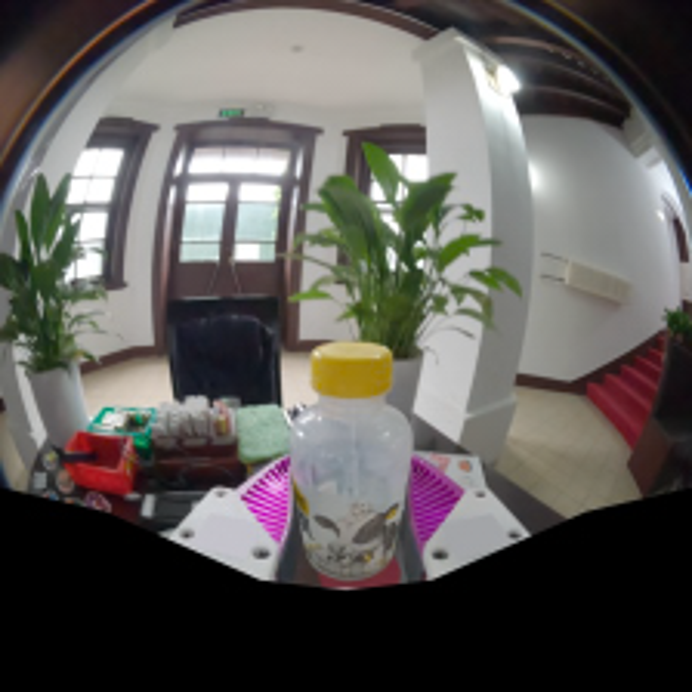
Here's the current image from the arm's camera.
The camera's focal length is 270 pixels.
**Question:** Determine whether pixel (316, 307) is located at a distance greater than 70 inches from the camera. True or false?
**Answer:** true

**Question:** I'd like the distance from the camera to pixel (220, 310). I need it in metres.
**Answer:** 0.882 metres

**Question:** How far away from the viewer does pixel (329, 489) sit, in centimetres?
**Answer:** 9.1 centimetres

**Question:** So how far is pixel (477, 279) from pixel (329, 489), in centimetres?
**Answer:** 59.7 centimetres

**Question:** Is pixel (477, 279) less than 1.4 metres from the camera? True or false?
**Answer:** true

